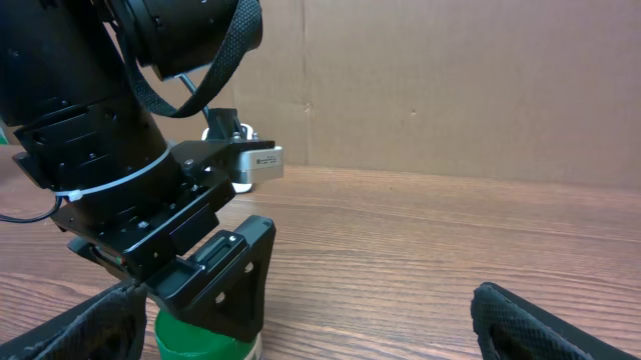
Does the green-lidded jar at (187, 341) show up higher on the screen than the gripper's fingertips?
no

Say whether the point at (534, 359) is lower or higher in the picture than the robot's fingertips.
lower

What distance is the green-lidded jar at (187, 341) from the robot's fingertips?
0.162 m

